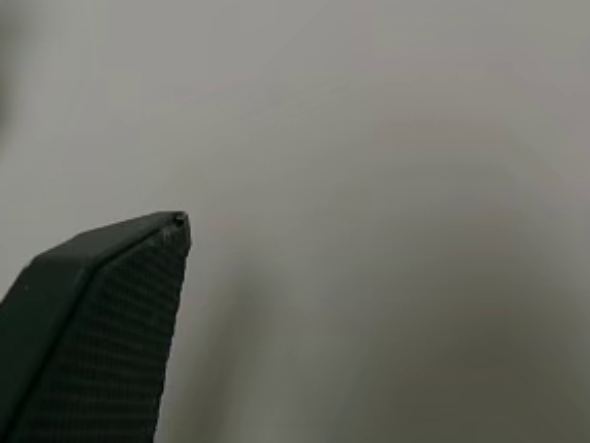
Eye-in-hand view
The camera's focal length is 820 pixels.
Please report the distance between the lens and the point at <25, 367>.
67mm
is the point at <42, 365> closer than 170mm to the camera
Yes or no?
yes
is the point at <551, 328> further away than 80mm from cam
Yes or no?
yes
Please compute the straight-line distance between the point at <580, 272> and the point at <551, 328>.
13mm
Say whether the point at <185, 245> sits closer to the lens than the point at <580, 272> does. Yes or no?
yes
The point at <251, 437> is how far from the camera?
139mm
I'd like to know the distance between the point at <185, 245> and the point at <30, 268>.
28mm
